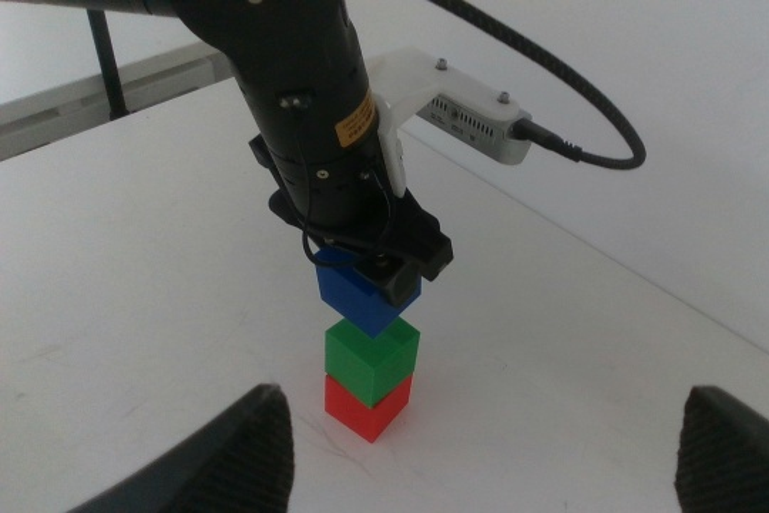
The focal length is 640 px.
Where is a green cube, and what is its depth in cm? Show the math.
Location: (368, 362)
Edges: (325, 362), (415, 362)
Span in pixels = 415 - 325 = 90 px
Actual span ~ 6.7 cm
Depth = focal length * actual span / span in pixels = 640 * 6.7 / 90 = 47.6 cm
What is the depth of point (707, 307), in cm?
67.8
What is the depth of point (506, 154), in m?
0.345
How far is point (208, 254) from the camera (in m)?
0.633
